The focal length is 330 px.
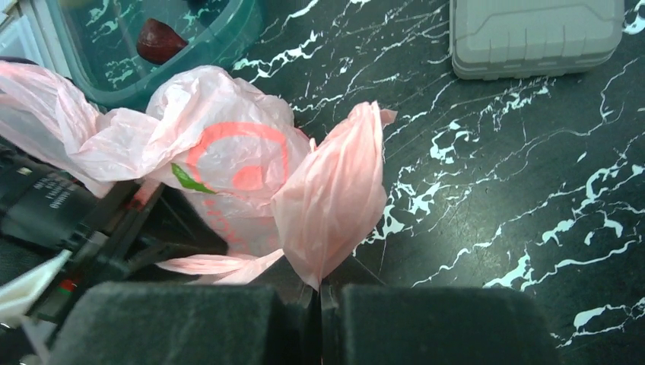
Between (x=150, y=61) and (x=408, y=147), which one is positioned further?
(x=150, y=61)

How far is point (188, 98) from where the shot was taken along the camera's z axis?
21.5 centimetres

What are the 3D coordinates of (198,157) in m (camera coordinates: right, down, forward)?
(-0.079, -0.018, 0.209)

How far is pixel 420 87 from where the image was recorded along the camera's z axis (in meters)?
0.33

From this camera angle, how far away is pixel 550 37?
257mm

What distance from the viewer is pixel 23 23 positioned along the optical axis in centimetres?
54.4

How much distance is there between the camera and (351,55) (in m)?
0.36

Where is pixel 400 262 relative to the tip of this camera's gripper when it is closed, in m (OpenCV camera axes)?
(0.077, 0.055, 0.169)

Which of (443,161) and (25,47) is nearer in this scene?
(443,161)

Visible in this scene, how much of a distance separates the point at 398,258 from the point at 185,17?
16.08 inches

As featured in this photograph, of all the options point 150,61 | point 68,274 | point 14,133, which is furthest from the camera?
point 150,61

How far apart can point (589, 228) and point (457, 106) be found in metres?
0.15

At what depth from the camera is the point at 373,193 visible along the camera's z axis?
83mm

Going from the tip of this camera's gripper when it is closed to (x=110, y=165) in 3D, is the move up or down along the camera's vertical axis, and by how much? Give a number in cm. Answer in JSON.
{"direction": "up", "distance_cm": 3.1}

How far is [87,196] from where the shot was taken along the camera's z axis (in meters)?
0.20

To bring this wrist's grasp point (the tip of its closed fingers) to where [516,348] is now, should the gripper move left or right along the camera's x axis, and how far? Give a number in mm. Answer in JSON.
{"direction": "right", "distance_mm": 20}

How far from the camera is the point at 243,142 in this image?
0.684 feet

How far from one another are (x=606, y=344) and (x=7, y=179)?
431mm

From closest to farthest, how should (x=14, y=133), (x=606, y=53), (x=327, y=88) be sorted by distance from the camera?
(x=14, y=133)
(x=606, y=53)
(x=327, y=88)

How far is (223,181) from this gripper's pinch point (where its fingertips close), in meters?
0.09

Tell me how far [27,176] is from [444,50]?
34.8cm

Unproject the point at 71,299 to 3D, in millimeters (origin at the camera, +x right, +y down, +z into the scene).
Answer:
(-127, 57, 165)

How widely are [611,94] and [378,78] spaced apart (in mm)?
204

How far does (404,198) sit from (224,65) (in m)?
0.25

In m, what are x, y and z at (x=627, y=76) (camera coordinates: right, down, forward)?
(0.259, -0.093, 0.278)

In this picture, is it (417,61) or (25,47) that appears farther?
(25,47)

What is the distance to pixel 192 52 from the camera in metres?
0.32
